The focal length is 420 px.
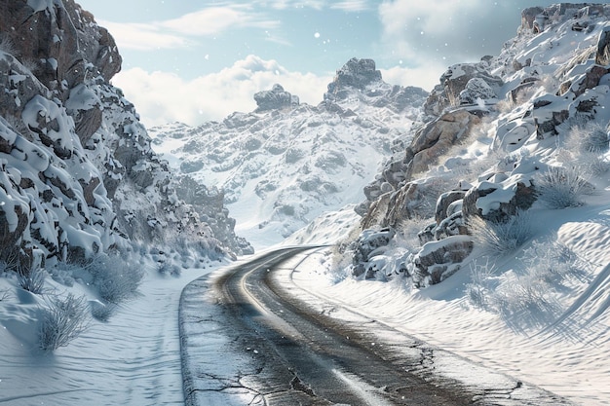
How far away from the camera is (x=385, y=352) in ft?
24.2

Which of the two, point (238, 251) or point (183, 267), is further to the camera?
point (238, 251)

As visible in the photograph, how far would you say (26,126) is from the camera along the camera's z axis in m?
13.5

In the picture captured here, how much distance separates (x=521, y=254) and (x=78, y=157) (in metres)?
15.4

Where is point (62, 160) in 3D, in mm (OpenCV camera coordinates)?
(-8838, -1565, 15359)

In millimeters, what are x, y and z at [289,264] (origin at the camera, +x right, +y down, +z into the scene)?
(-1021, 4151, 28453)

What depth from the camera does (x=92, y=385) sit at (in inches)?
226

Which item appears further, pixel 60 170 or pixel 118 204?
pixel 118 204

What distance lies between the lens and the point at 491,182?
10977 mm

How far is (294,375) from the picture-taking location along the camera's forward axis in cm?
613

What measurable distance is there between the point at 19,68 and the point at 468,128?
1896 cm

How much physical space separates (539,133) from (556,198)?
18.3ft

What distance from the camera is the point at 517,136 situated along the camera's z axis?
15.8 metres

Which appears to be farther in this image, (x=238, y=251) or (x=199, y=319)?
(x=238, y=251)

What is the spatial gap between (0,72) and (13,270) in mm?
7798

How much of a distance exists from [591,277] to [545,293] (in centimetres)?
85

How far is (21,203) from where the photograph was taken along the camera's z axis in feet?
29.1

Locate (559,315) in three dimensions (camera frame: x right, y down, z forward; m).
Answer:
(4.37, 1.94, 7.22)

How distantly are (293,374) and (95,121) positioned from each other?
17.5m

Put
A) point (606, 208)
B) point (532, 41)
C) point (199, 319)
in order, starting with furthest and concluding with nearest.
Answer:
point (532, 41)
point (199, 319)
point (606, 208)

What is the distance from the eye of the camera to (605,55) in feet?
46.9

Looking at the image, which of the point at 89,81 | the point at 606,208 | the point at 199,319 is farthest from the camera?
the point at 89,81

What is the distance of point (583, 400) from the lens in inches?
192
